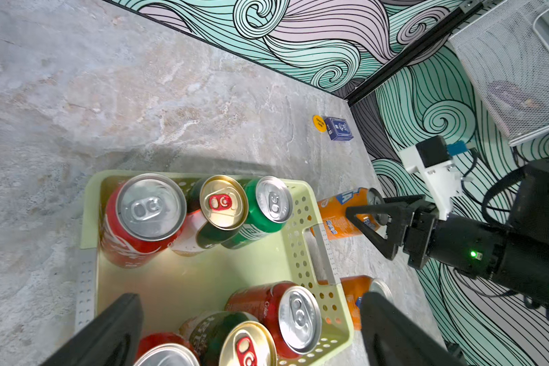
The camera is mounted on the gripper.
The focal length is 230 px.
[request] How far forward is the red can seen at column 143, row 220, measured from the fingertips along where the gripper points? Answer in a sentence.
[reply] The red can seen at column 143, row 220 lies ahead of the gripper tips, along the gripper axis, by 83 millimetres.
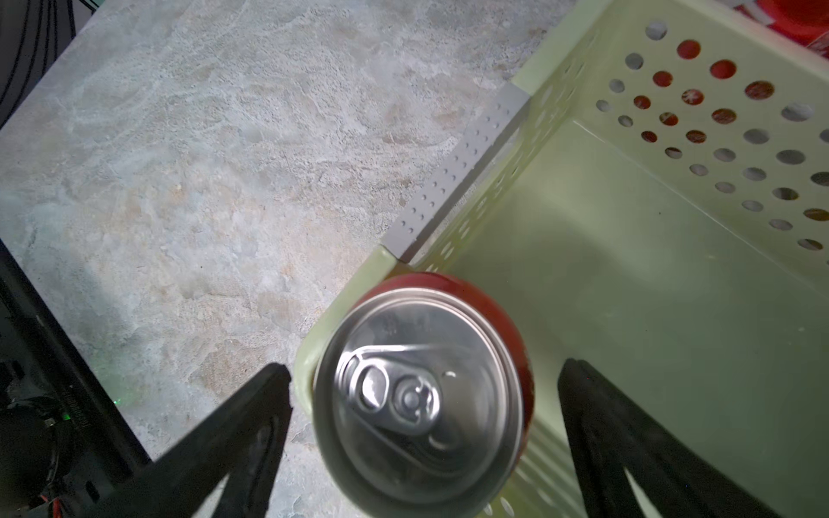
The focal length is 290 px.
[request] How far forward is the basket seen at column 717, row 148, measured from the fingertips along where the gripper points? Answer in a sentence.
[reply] The basket seen at column 717, row 148 lies ahead of the gripper tips, along the gripper axis, by 89 millimetres.
